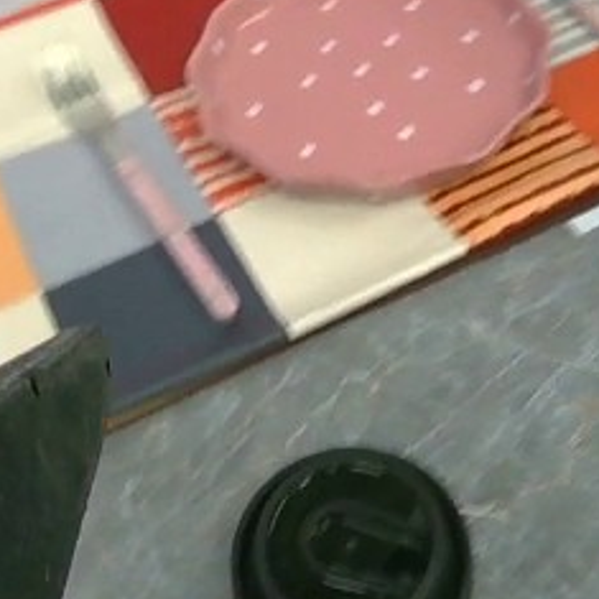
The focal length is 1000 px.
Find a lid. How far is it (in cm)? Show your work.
Pixel: (350, 567)
Edges: (233, 570), (470, 570)
Apparent size = 470 - 233 = 237 px
Actual size ≈ 8.8 cm
Depth = focal length × actual size / apparent size = 1000 × 8.8 / 237 = 37.1 cm
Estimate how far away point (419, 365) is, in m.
0.443
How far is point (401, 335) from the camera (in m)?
0.454
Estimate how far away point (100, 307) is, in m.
0.471
